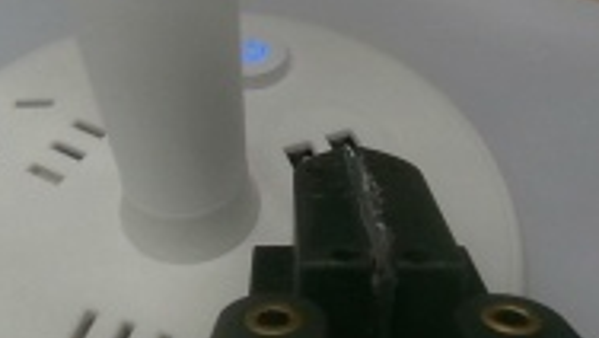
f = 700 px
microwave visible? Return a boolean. false
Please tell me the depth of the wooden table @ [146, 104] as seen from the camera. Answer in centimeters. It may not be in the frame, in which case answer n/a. n/a
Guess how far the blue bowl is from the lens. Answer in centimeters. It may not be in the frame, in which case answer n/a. n/a
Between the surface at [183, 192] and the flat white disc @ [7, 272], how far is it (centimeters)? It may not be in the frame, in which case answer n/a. ~3.4 cm
